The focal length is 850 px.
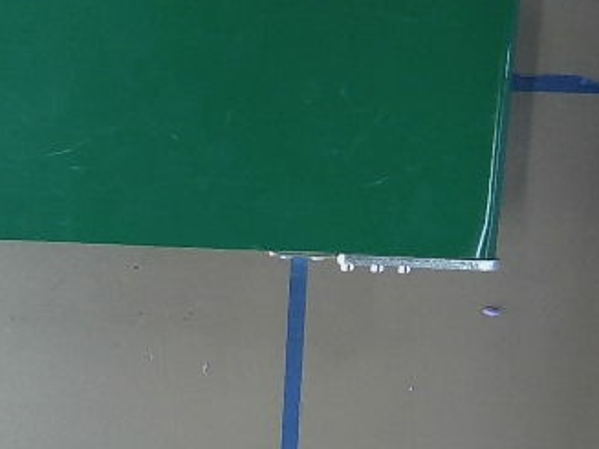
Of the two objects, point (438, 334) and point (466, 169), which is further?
point (438, 334)

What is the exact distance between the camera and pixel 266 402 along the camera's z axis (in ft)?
1.62

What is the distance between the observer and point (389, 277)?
0.49 metres

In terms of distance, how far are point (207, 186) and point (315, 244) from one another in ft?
0.20

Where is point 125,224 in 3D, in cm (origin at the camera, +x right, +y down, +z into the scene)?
(-8.3, 0.0, 40.0)

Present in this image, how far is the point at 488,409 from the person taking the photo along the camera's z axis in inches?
20.18

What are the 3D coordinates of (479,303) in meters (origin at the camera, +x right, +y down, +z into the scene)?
(0.104, 0.046, 0.502)

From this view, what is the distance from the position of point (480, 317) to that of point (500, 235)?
0.05 meters

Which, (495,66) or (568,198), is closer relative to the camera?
(495,66)

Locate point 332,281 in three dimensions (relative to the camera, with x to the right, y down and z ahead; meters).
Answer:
(0.019, 0.033, 0.489)

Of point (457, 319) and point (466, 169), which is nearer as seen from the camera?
point (466, 169)

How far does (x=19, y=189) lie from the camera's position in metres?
0.39

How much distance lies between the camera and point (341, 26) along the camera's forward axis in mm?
402

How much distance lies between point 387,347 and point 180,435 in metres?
0.13

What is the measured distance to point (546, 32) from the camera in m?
0.48

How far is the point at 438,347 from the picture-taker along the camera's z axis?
50.3 cm

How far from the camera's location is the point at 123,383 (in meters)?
0.48

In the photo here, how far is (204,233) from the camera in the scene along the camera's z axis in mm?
405

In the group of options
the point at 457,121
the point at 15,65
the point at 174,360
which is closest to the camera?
the point at 15,65

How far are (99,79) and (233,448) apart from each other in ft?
0.76

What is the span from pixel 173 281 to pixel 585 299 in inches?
9.50

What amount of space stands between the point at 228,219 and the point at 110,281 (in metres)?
0.10

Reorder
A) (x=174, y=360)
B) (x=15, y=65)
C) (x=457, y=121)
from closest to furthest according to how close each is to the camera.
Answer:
(x=15, y=65) → (x=457, y=121) → (x=174, y=360)
